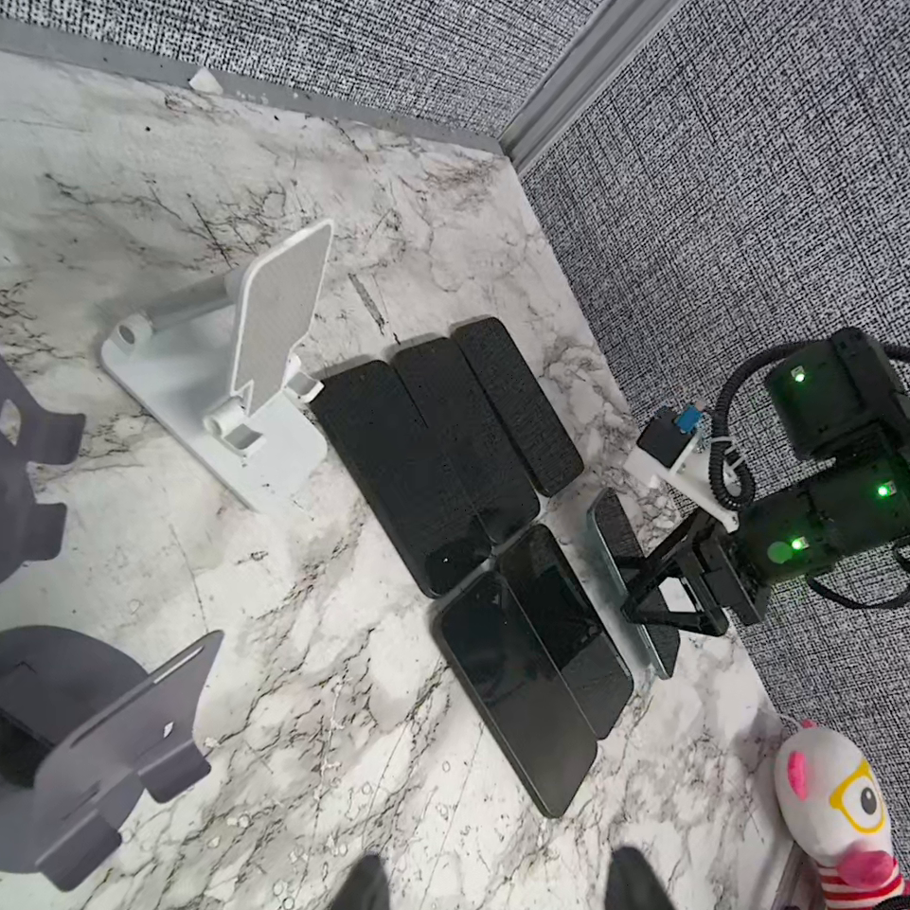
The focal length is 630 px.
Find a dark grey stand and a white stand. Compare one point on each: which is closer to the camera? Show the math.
Dark grey stand: at (55, 772), depth ≈ 16.8 cm
White stand: at (200, 357), depth ≈ 33.7 cm
Depths: 16.8 < 33.7
Closer to the camera: dark grey stand
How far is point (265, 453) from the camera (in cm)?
34.6
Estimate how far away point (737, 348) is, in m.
0.659
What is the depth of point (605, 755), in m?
0.463
